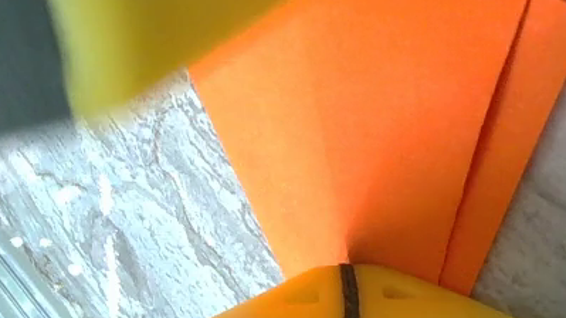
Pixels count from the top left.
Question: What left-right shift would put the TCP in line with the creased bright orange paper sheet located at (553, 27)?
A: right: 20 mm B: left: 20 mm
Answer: A

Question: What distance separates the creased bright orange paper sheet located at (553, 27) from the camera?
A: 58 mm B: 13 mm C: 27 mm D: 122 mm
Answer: A

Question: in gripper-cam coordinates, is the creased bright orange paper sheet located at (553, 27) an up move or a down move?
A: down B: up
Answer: B

